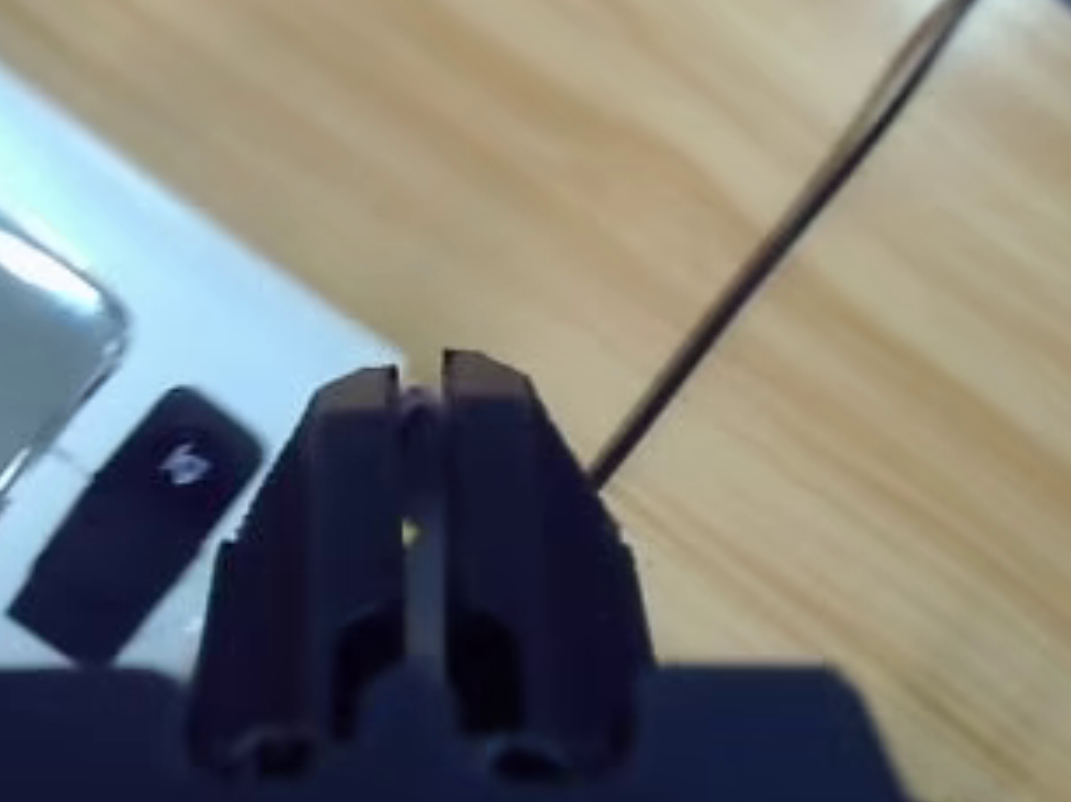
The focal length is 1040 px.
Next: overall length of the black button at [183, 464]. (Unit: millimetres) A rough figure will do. 46mm
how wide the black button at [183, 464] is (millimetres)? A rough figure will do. 20mm
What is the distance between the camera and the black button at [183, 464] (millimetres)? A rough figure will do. 170mm
